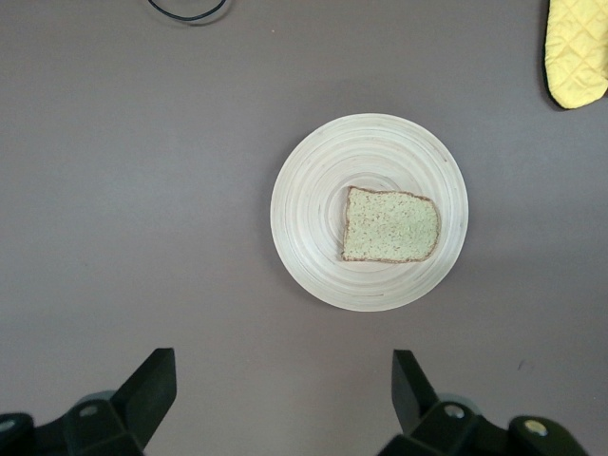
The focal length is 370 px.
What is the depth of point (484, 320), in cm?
61.3
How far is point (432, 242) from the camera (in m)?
0.561
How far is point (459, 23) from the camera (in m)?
0.571
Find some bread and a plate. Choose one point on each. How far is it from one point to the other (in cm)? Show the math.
Bread: at (393, 227), depth ≈ 56.9 cm
Plate: at (366, 151), depth ≈ 57.0 cm
Offset in the image plane ≈ 12.5 cm
Depth offset = 57.0 - 56.9 = 0.1 cm
Distance = √(offset in the image plane² + depth offset²) = √(12.5² + 0.1²) = 12.5 cm
